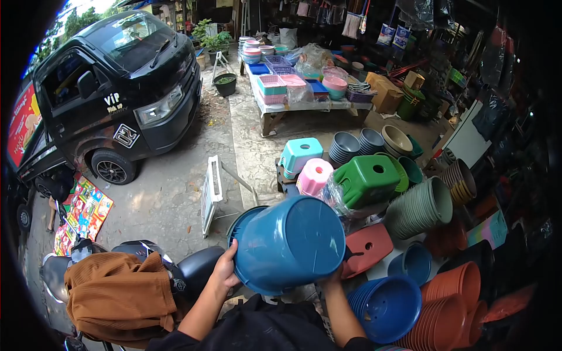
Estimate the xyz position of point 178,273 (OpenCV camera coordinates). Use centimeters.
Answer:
(-46.8, 43.2, 63.4)

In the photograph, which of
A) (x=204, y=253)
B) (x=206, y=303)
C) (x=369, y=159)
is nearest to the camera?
(x=206, y=303)

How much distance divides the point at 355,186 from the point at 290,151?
0.538m

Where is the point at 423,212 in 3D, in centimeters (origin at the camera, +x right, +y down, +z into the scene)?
(68.0, 16.5, 65.8)

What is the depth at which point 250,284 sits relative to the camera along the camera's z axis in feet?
1.357

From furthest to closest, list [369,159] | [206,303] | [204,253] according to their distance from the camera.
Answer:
[204,253] → [369,159] → [206,303]

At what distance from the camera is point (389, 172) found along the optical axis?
661mm

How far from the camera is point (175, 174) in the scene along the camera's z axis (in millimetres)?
1712

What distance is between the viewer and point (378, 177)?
2.089 feet

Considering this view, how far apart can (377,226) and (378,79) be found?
3000 millimetres

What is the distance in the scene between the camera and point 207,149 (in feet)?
6.343

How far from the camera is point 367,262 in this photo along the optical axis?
25.69 inches

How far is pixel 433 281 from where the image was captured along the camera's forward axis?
66.4cm

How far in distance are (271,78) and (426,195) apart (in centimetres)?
177.9

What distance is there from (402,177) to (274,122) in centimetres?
138.3

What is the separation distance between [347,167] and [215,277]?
1.998ft

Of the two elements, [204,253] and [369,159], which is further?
[204,253]

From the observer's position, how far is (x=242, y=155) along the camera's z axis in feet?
6.258

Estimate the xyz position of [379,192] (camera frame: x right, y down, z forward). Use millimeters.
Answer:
(395, 59, 654)

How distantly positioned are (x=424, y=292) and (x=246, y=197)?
1601 millimetres

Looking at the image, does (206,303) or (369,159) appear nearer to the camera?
(206,303)

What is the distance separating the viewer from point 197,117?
86.88 inches
